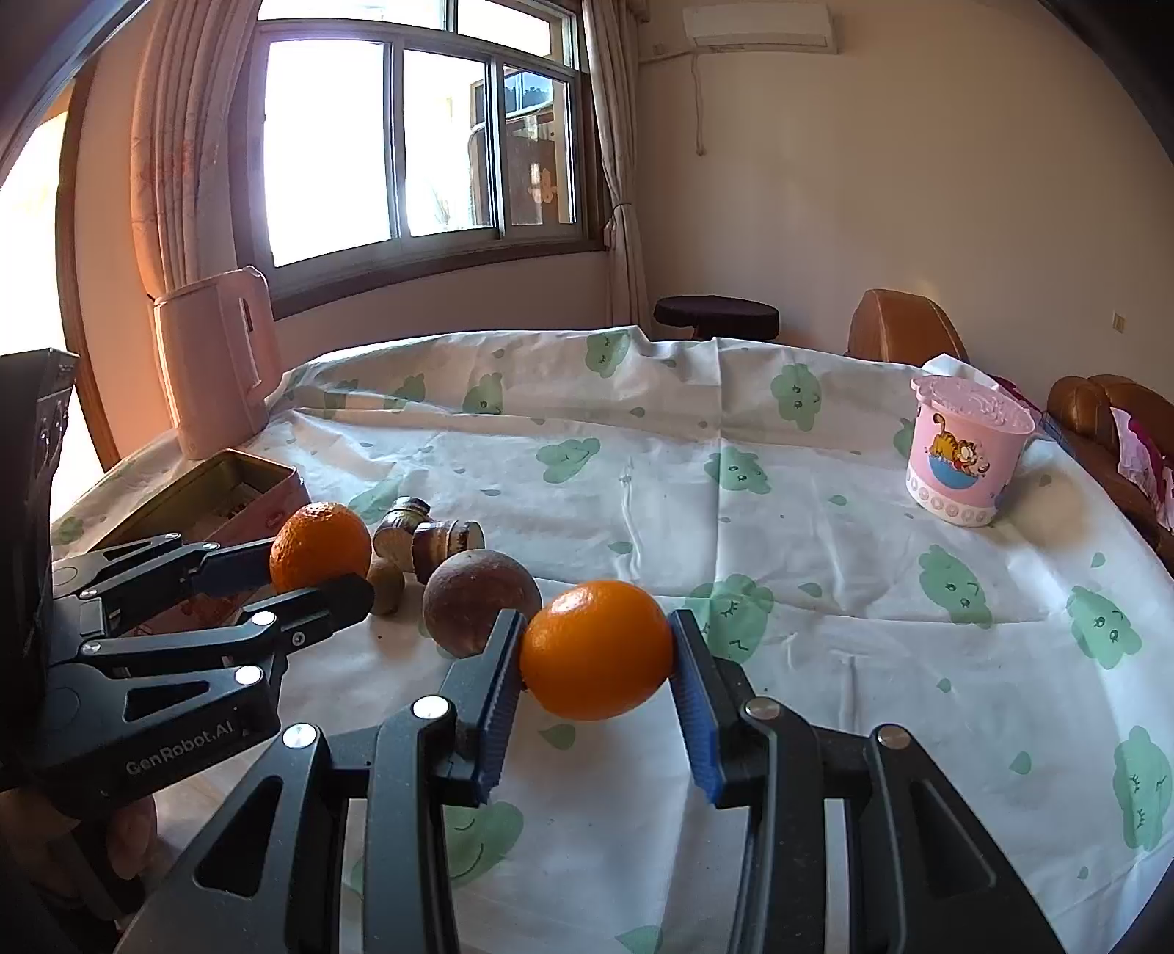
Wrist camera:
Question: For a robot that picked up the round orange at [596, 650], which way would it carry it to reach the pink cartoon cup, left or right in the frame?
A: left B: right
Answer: B

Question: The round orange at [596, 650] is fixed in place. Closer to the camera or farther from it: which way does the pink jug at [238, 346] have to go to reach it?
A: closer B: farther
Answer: A

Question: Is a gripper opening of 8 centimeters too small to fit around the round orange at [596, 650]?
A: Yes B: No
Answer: B

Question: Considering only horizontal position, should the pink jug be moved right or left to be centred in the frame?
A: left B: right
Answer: B

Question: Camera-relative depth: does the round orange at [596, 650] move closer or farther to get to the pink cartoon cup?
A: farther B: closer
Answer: A

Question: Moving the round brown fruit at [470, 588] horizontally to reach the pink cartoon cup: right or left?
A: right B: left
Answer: A

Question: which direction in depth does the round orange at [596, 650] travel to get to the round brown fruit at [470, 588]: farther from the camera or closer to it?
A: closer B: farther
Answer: B

